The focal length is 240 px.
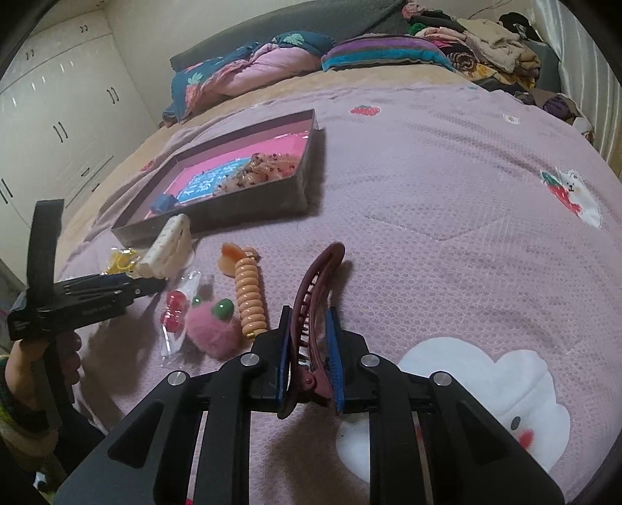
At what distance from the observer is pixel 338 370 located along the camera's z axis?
0.241 ft

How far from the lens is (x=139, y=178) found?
0.482 meters

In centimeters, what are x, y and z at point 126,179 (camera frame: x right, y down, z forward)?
(-71.6, -29.8, 70.0)

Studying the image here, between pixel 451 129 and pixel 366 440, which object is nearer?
pixel 366 440

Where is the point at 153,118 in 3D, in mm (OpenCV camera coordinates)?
(-1890, -1664, 2093)

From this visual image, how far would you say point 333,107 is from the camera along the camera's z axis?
16.38 inches

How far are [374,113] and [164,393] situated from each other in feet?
1.426

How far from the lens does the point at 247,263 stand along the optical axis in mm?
178

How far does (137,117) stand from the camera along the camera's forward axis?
1866 mm

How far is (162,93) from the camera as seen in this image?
6.000 ft

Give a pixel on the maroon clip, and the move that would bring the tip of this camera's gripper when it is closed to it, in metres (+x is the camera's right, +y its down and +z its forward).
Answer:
(315, 295), offset (0.002, -0.014, 0.001)

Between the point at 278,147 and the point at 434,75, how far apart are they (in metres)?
0.692

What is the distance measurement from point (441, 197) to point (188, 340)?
9.11 inches

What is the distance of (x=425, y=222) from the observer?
170mm

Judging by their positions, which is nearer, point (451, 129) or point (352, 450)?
point (352, 450)

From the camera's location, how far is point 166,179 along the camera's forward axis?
391 mm

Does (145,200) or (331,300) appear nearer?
(331,300)

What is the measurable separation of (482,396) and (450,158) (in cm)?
23.3
